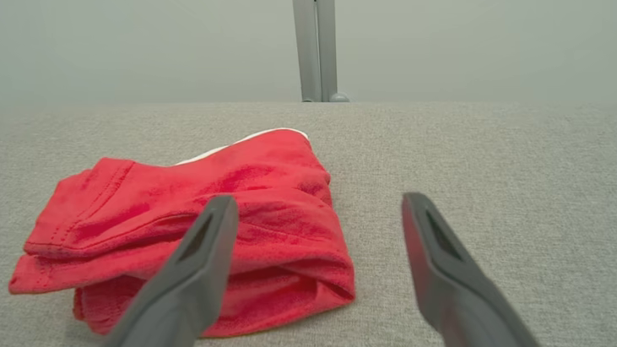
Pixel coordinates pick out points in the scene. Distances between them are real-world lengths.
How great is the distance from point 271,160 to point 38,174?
237 millimetres

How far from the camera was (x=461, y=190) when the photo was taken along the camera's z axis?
30.3cm

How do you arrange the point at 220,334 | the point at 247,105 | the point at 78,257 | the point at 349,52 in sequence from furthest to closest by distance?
1. the point at 349,52
2. the point at 247,105
3. the point at 220,334
4. the point at 78,257

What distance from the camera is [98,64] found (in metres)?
0.839

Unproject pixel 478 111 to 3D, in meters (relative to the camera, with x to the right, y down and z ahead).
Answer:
(0.177, -0.065, 0.434)

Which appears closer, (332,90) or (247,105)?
(247,105)

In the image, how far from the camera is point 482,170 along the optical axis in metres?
0.324

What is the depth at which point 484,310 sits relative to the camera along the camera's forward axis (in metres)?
0.073

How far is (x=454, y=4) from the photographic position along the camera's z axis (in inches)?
27.51

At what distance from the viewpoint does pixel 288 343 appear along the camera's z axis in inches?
8.29

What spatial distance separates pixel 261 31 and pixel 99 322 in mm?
647

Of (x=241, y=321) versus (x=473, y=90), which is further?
(x=473, y=90)

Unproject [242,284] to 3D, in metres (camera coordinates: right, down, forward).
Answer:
(-0.033, 0.056, 0.209)

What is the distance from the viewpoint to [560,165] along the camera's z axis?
326 millimetres

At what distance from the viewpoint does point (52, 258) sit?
190 millimetres

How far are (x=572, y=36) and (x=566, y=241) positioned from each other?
23.24 inches

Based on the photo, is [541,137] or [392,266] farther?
[541,137]

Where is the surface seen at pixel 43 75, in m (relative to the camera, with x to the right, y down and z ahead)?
(-0.564, -0.208, 0.870)

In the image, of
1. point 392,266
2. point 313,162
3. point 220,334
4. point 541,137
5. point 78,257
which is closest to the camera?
point 78,257

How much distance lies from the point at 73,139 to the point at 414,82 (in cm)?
58.1

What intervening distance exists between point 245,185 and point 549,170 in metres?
0.238

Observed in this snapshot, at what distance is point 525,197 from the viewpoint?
0.293 meters

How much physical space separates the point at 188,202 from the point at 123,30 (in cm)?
71.0
